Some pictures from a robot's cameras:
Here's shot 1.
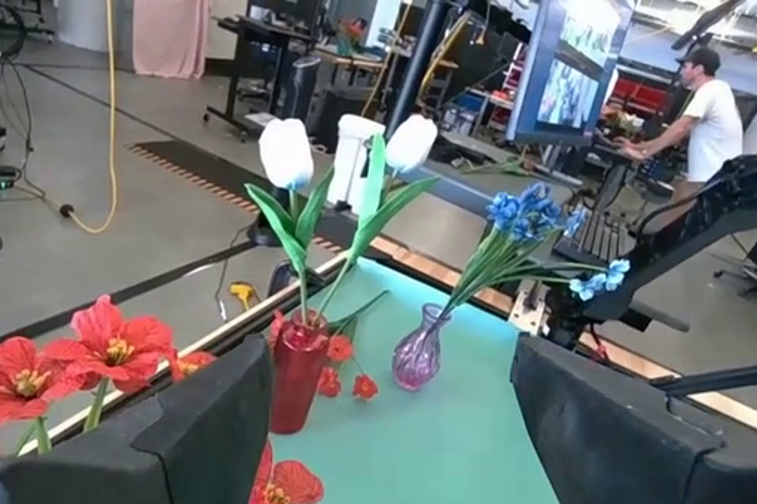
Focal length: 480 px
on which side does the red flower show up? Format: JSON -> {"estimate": "left"}
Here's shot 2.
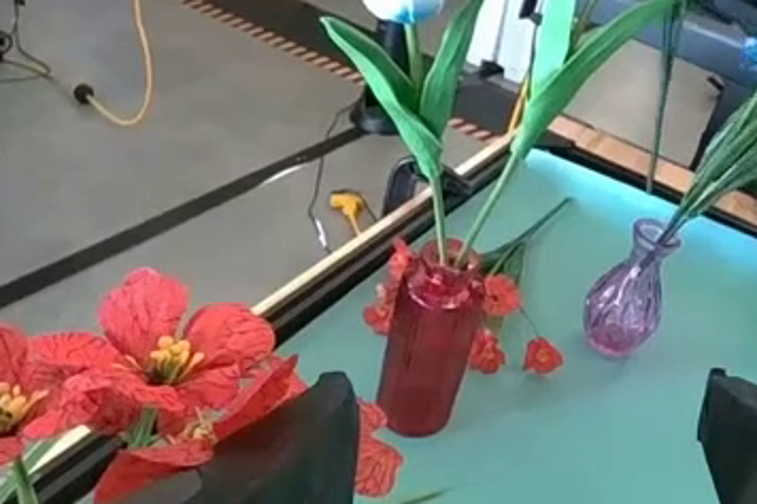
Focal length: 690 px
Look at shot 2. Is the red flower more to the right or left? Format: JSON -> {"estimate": "right"}
